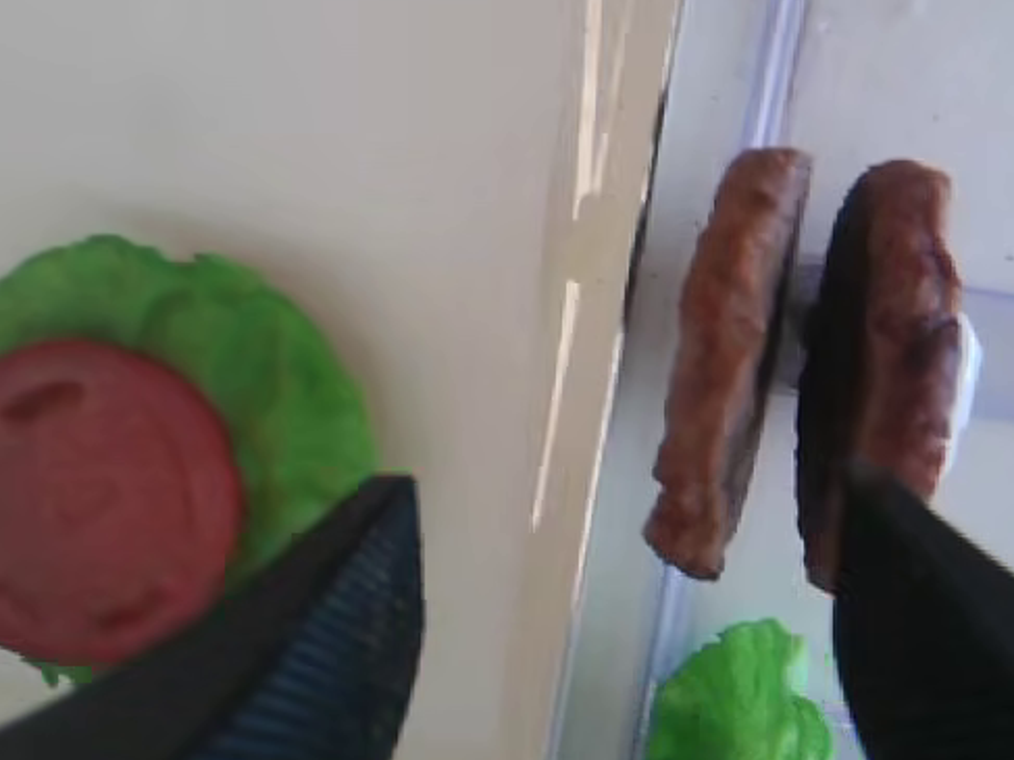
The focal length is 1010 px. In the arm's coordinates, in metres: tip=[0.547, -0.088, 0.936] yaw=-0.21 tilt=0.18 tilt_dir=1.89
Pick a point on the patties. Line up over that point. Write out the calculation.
Patties: at (723, 357)
Where the gripper would land: (657, 398)
Gap right in the image ≈ 0.011 m
Gap up in the image ≈ 0.010 m
Image right, in the arm's axes = (cos(yaw), sin(yaw)) = (cos(-0.21), sin(-0.21)) = (0.978, -0.208)
Image up, in the arm's axes = (-sin(yaw), cos(yaw)) = (0.208, 0.978)
Move = gap right × image right + gap up × image up = 0.011 × (0.978, -0.208) + 0.010 × (0.208, 0.978) = (0.013, 0.007) m
Goal = tip + move = (0.547, -0.088) + (0.013, 0.007) = (0.560, -0.081) m
Distance to move = √(0.013² + 0.007²) = 0.015 m
Lined up to begin with (within 0.02 m)? 0.015 < 0.02, so yes
